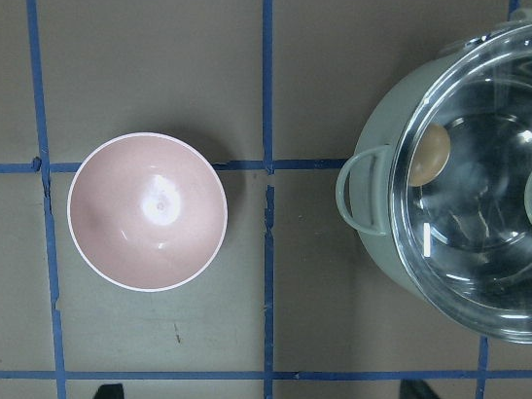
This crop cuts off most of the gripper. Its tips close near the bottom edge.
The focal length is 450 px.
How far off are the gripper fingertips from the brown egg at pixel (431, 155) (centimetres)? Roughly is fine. 33 centimetres
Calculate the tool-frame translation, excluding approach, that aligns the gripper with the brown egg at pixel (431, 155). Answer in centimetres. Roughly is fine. right by 18 centimetres; up by 10 centimetres
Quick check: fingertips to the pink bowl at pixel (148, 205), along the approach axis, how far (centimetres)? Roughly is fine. 34 centimetres
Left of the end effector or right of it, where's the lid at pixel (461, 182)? right
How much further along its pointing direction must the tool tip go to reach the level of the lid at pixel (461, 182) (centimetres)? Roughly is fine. 29 centimetres
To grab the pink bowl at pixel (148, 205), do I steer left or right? left
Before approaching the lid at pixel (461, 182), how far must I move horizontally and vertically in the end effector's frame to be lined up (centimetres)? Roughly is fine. right by 22 centimetres; up by 8 centimetres
